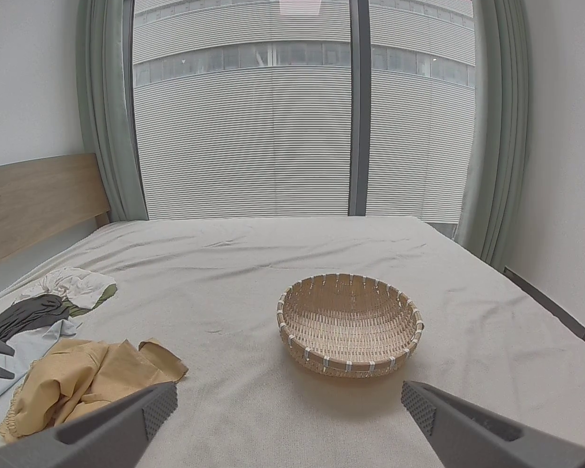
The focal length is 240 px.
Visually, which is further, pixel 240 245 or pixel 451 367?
pixel 240 245

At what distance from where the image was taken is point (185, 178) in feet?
4.786

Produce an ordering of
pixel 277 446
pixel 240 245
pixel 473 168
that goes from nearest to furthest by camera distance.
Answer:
pixel 277 446, pixel 240 245, pixel 473 168

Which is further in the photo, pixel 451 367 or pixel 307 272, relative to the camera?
pixel 307 272

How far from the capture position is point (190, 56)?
4.123 feet

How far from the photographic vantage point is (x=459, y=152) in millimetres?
1308

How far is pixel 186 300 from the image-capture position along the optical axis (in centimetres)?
59.2

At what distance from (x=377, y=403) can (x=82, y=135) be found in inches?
77.00

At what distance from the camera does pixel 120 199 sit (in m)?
1.372

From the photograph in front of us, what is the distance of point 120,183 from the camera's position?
4.348 ft

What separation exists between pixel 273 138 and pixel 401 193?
2.705 feet

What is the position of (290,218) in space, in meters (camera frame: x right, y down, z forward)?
(-0.012, -0.087, 1.362)

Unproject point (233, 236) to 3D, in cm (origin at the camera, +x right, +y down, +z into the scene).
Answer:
(-26.4, 1.0, 107.7)

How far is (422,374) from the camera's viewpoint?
0.348 m

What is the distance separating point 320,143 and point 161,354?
136.2cm

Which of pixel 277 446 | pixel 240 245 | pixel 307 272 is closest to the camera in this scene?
pixel 277 446

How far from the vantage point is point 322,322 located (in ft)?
1.654

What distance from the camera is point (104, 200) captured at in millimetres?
1352

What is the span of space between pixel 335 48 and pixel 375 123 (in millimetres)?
523

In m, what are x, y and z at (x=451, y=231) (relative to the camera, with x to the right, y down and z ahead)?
(1.057, -0.037, 1.459)

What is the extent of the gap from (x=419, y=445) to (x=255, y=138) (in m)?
1.501

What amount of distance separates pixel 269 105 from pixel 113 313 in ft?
4.285

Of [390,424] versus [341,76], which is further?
[341,76]
